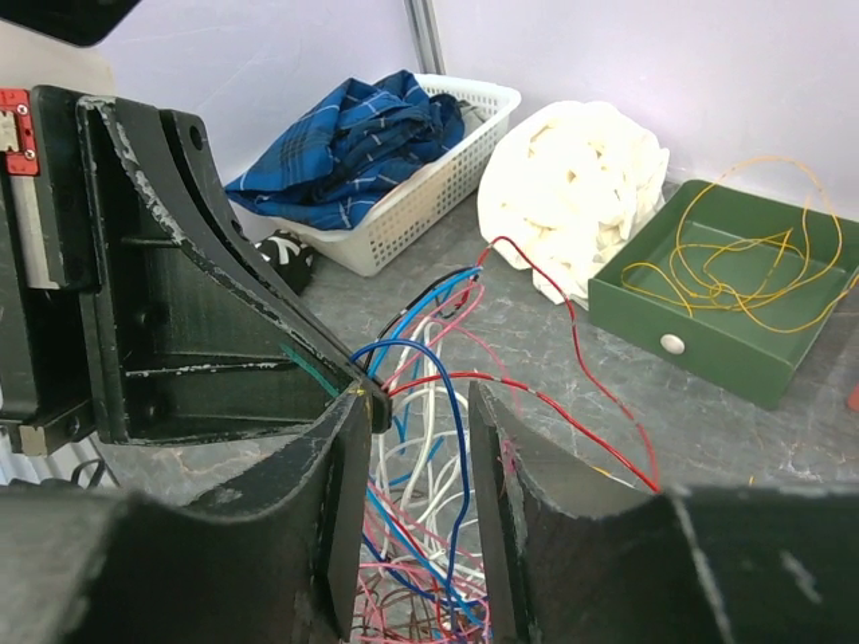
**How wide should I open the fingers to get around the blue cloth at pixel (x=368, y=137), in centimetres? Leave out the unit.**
12.4

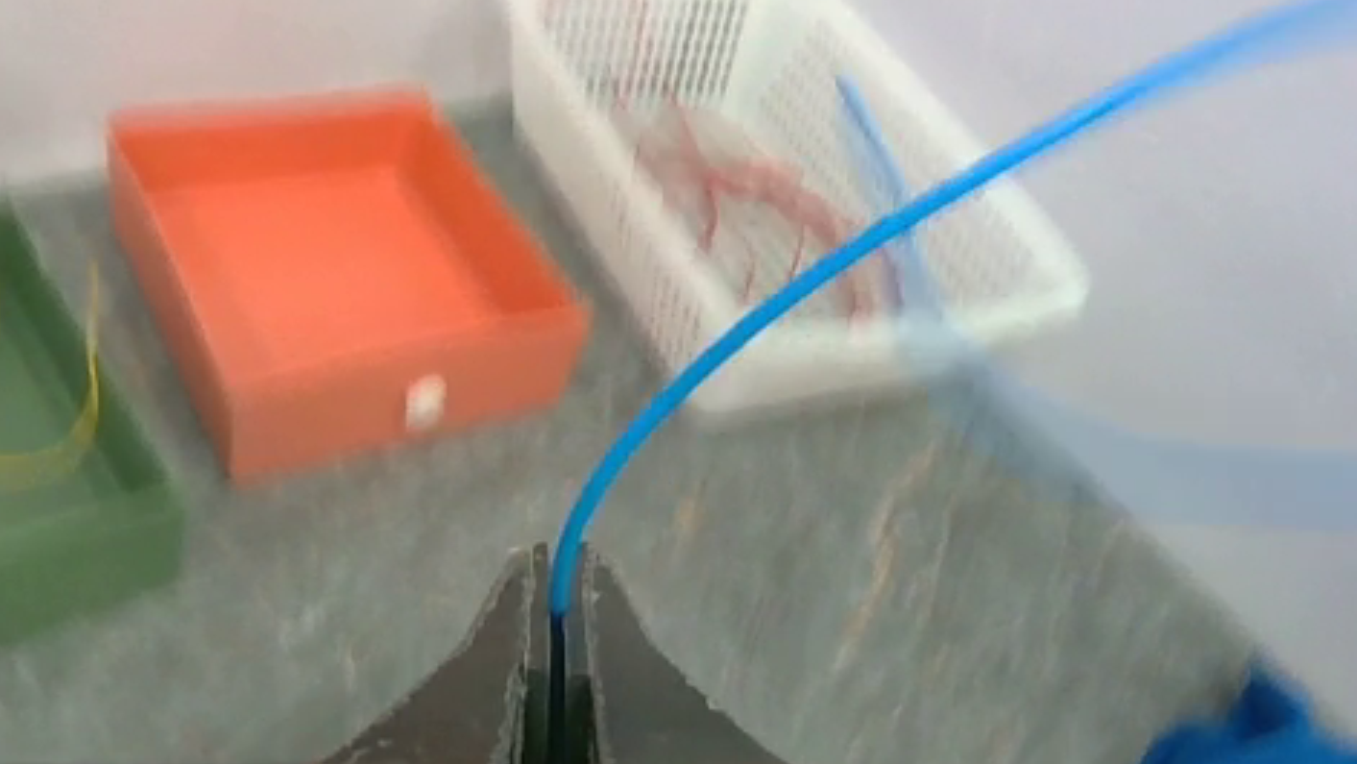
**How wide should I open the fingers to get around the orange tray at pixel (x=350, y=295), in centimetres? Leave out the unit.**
19.4

